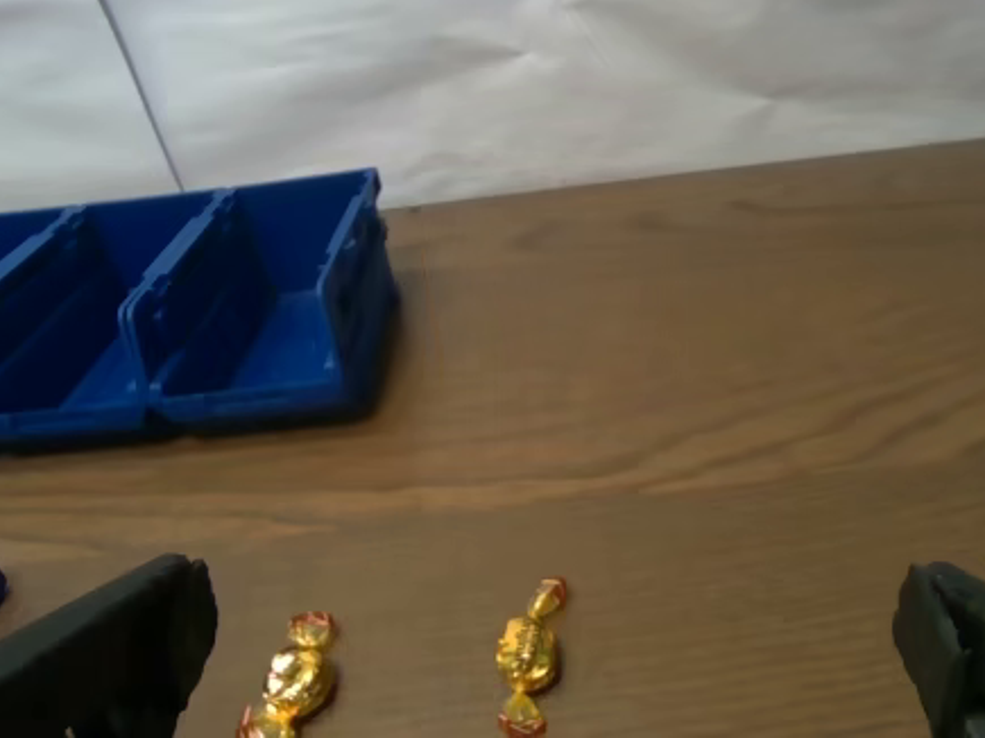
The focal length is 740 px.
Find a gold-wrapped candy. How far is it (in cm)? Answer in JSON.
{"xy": [302, 671], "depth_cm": 26.0}
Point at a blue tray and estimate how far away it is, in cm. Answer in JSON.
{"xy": [186, 309], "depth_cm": 38.8}
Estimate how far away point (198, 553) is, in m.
0.323
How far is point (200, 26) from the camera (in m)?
0.513
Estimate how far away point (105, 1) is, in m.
0.503
